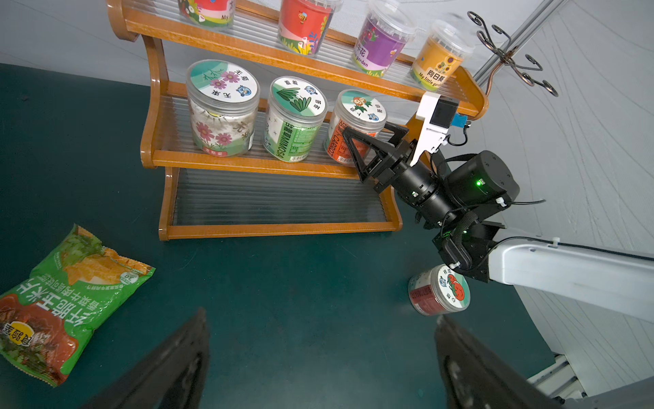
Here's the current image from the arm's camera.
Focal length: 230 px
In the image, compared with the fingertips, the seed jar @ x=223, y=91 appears higher.
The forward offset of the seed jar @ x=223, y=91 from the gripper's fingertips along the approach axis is 9.0in.
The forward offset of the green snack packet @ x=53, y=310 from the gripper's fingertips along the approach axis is 4.9in.
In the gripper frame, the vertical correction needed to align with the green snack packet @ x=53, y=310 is 5.8in down.
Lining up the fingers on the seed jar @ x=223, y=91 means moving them 4.6in to the left and 2.8in up.
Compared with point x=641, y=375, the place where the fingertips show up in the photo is higher.
